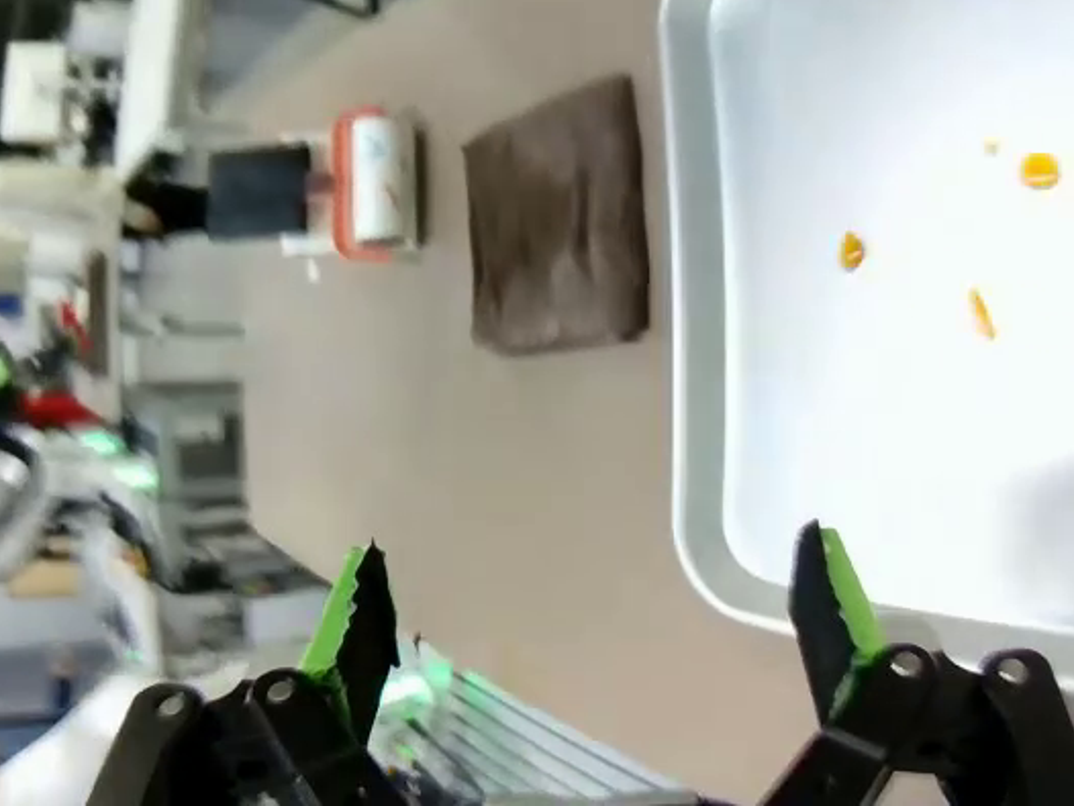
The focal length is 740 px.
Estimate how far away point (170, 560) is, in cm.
205.0
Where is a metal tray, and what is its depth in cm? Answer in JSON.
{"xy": [895, 21], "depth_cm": 27.7}
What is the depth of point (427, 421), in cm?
60.7
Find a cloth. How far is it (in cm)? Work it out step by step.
Position in the image: (556, 174)
Endpoints: (547, 103), (563, 348)
Apparent span = √((563 − 547)² + (348 − 103)²) = 246 px
True span ≈ 16.0 cm
Distance from the camera = focal length × true span / apparent span = 740 × 16.0 / 246 = 48.1 cm
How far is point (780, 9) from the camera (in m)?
0.330
